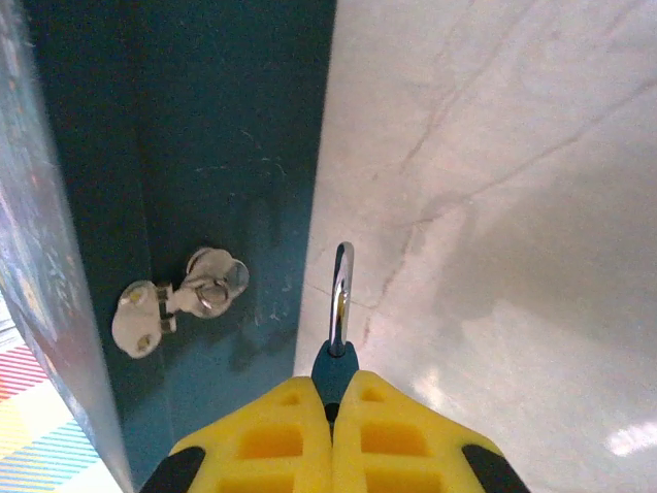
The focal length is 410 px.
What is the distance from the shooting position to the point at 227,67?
0.297ft

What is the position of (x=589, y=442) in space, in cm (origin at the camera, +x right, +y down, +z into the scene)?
(6.5, 4.9, 10.0)

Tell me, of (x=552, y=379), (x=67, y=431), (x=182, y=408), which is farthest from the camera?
(x=67, y=431)

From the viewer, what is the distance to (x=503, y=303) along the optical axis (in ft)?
0.34

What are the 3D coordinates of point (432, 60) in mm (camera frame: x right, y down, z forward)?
(25, -44, 95)

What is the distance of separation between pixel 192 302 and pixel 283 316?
0.160 ft

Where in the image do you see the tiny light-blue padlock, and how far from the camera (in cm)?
[334, 366], 9.4 cm

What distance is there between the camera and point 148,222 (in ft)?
0.30

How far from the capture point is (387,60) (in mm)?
103

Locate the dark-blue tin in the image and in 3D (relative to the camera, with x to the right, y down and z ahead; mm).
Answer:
[186, 154], at (-32, -21, 91)

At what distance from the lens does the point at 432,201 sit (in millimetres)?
108

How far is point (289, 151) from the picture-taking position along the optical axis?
11.8 cm

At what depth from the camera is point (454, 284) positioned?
0.11 meters

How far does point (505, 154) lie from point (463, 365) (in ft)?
0.20

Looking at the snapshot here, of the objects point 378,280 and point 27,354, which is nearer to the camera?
point 378,280

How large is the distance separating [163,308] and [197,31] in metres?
0.07

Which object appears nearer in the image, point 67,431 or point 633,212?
point 633,212

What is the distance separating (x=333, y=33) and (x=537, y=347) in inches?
3.87

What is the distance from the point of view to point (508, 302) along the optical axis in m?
0.10
